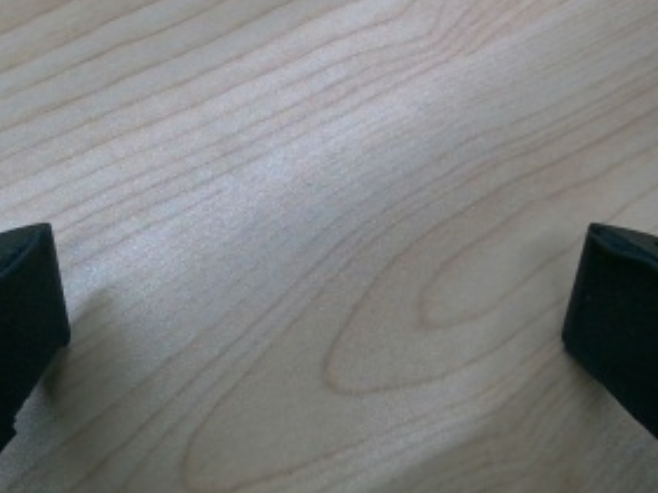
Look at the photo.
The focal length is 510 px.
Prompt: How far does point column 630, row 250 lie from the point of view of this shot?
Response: 7.7 cm

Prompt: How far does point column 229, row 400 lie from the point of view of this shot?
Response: 9.0 cm

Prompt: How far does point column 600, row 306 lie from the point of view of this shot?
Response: 8.2 cm

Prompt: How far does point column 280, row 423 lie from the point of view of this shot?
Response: 8.9 cm

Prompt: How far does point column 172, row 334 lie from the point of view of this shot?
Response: 9.3 cm

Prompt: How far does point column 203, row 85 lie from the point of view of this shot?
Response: 11.5 cm

